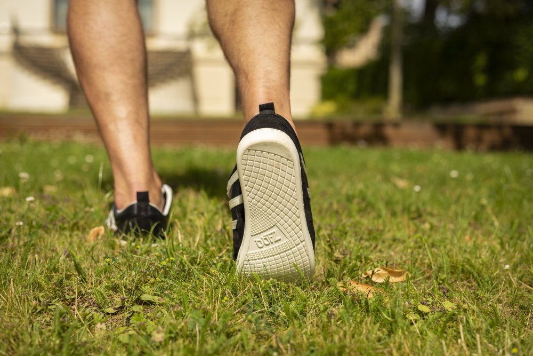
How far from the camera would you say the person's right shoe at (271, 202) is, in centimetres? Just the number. 79.7
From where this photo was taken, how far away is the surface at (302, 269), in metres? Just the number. 0.814
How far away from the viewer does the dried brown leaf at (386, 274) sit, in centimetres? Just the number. 87.6
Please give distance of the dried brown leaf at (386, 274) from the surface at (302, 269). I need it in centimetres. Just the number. 13.9
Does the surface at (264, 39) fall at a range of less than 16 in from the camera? No.
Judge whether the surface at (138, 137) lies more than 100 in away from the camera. No.
